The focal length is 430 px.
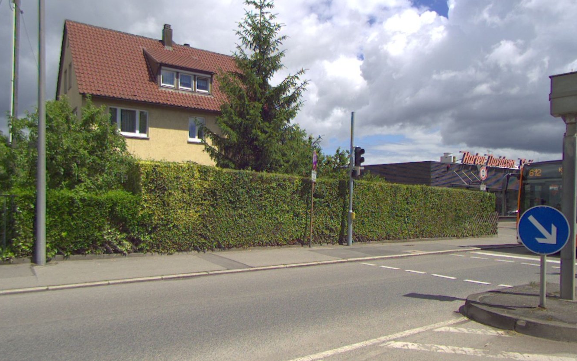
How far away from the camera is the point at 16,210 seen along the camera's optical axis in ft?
27.7

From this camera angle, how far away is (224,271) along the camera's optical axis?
8730mm

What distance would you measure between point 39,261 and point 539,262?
39.0ft

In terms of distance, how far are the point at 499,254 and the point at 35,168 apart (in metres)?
12.3

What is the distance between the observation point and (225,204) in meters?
11.4

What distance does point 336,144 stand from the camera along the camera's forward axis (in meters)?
27.2

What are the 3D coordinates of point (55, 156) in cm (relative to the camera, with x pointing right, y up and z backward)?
(-495, 50, -878)

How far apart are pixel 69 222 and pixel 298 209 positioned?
21.4 feet

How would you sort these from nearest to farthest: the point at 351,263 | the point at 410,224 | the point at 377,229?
the point at 351,263, the point at 377,229, the point at 410,224

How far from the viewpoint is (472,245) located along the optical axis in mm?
15012

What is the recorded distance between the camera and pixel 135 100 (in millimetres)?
22527

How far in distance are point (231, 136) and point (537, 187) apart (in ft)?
36.6

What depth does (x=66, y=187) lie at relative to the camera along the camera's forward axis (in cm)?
919

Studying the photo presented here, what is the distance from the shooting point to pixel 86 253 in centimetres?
927

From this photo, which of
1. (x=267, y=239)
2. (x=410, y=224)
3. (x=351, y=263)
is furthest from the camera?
(x=410, y=224)

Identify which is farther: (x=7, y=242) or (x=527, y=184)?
(x=527, y=184)

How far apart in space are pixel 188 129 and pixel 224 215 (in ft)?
62.6

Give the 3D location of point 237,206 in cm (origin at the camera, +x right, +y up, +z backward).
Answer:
(-142, -68, -1168)

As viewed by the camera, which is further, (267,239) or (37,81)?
(267,239)

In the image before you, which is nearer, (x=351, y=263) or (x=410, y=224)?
(x=351, y=263)

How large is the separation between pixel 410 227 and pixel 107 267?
11.8m

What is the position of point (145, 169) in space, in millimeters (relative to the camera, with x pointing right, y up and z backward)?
(-3417, 251, -9994)

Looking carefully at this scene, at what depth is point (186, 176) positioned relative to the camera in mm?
10637
